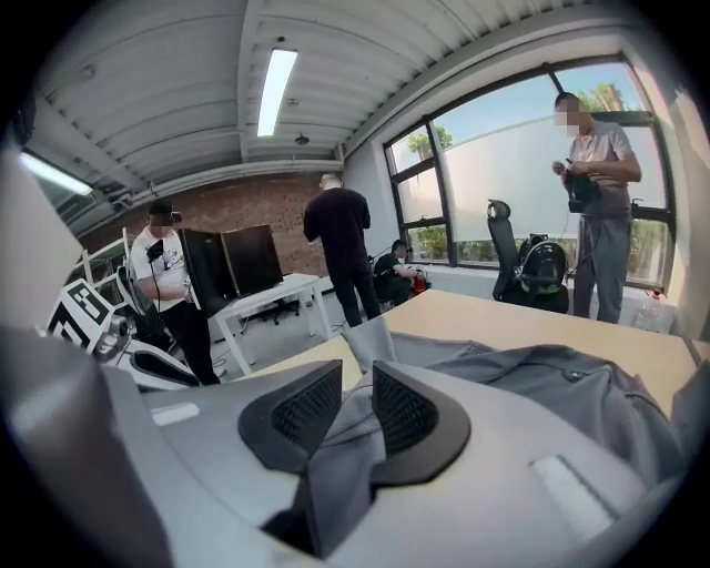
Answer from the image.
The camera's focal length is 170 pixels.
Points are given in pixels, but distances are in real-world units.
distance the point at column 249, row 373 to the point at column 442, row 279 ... 226 centimetres
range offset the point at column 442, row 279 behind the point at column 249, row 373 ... 105 centimetres
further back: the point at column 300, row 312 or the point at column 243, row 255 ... The point at column 300, row 312
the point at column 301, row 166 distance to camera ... 251 centimetres
